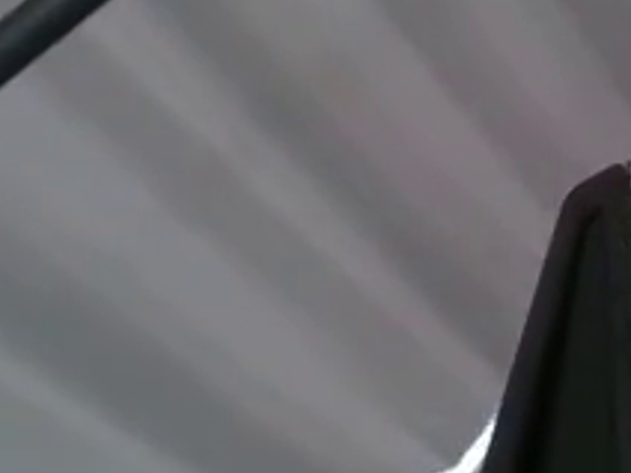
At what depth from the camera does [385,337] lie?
156.1 centimetres

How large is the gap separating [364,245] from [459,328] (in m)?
0.237

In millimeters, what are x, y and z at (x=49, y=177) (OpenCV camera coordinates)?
(-320, -75, 1326)

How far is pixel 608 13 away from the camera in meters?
1.390

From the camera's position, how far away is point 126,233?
138.5 centimetres

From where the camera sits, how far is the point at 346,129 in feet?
4.596

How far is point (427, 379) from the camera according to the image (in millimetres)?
1615

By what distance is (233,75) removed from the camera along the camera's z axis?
1.330 metres

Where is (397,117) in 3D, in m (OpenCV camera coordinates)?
(0.121, -0.172, 1.413)

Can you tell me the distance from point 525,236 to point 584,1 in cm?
39.0

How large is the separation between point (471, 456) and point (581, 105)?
648 mm

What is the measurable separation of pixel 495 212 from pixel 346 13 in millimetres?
403

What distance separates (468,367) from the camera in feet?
5.345

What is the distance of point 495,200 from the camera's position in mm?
1509

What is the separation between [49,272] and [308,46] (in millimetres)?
447

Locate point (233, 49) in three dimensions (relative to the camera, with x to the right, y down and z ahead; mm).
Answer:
(-98, -243, 1316)

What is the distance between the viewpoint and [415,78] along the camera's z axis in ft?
4.568
